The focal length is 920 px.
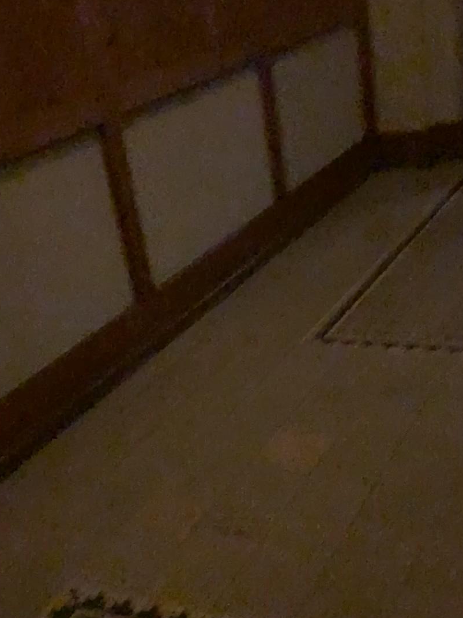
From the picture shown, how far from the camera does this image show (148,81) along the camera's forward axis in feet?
11.3

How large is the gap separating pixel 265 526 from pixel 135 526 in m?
0.35

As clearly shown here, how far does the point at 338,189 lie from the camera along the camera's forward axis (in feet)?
16.4

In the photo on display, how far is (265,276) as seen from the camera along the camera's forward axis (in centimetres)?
404

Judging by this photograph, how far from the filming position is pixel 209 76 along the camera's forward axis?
3.82 meters

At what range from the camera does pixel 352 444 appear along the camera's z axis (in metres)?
2.66

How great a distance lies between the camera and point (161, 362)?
3355mm

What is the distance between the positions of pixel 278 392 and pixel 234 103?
5.13ft

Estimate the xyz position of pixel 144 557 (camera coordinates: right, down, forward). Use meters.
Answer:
(-0.22, 0.63, 2.30)

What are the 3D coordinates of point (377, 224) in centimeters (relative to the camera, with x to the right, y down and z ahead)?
(71, -41, 448)

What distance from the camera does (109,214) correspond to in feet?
10.8

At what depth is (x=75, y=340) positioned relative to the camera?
3166 mm

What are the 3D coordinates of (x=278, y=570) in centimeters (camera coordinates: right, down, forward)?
(11, 63, 218)

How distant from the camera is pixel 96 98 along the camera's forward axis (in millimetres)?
3169
